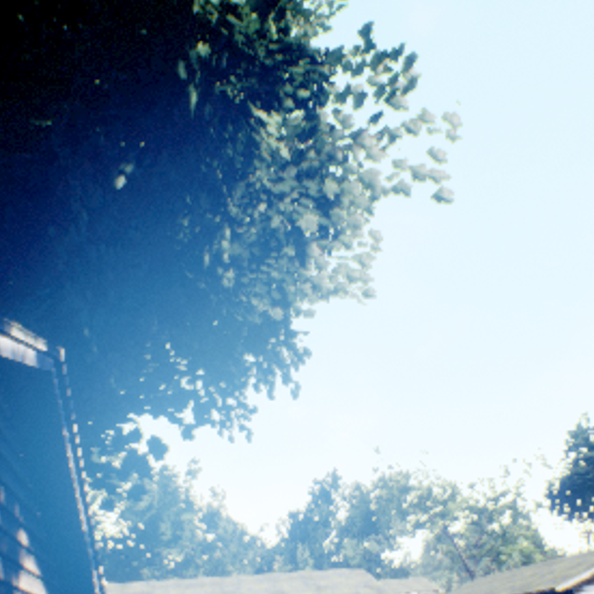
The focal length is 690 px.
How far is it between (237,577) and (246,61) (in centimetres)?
2955

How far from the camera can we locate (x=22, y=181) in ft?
49.1

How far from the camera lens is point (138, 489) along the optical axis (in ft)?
71.1

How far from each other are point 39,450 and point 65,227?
26.5 feet

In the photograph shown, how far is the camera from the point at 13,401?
6.92 m

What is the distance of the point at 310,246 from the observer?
1855 cm

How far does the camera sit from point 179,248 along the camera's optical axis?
12.4m

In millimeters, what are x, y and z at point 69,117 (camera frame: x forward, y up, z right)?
(12154, 2832, -3723)

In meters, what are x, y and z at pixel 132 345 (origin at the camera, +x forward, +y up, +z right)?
(12.02, -0.91, -2.84)

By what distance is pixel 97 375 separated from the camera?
613 inches

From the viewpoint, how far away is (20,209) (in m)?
14.8

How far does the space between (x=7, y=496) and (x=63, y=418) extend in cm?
94

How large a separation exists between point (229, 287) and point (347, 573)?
2785cm

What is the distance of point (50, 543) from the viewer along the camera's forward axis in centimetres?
885

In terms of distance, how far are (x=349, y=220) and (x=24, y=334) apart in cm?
1194

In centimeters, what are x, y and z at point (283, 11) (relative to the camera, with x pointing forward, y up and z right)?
(1021, 376, -17)

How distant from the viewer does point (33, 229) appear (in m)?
14.2
